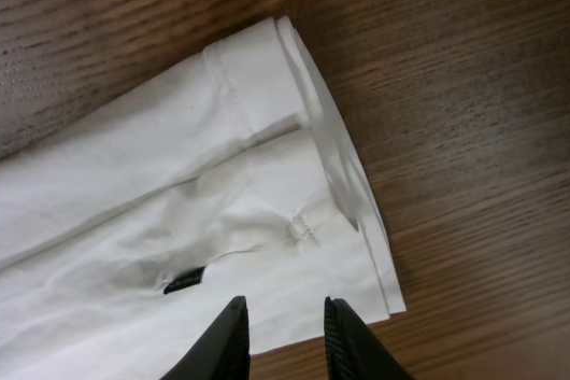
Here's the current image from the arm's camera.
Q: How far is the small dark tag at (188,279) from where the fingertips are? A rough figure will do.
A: roughly 4 inches
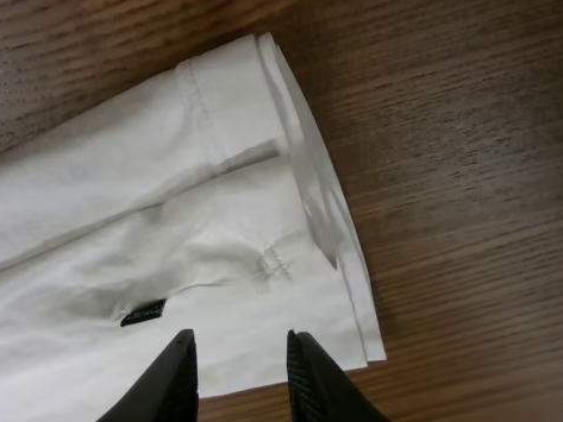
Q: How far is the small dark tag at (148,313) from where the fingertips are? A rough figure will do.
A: roughly 4 inches
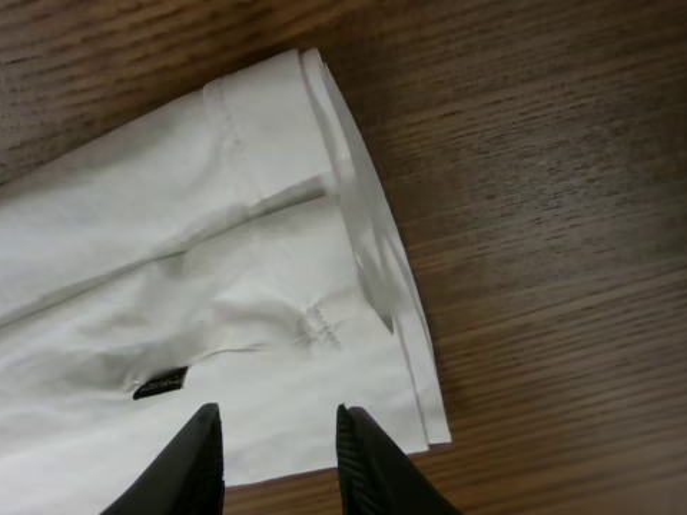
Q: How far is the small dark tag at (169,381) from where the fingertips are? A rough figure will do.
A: roughly 4 inches
